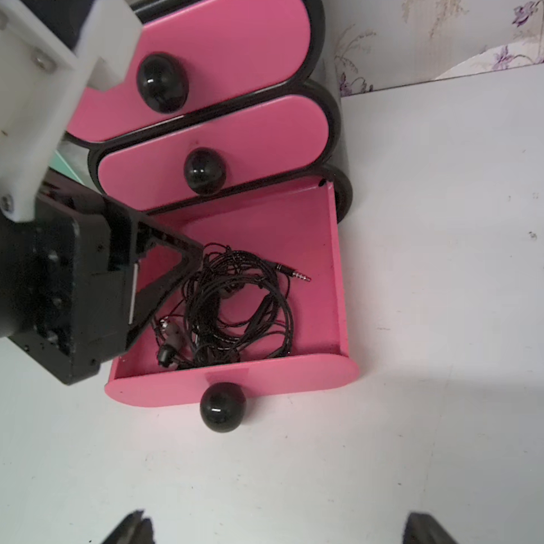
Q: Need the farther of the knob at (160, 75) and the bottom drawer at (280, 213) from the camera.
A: bottom drawer
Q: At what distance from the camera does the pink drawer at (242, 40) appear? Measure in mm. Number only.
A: 221
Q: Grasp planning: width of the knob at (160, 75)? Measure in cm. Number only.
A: 2.9
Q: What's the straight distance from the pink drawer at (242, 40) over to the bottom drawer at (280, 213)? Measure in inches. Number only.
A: 5.6
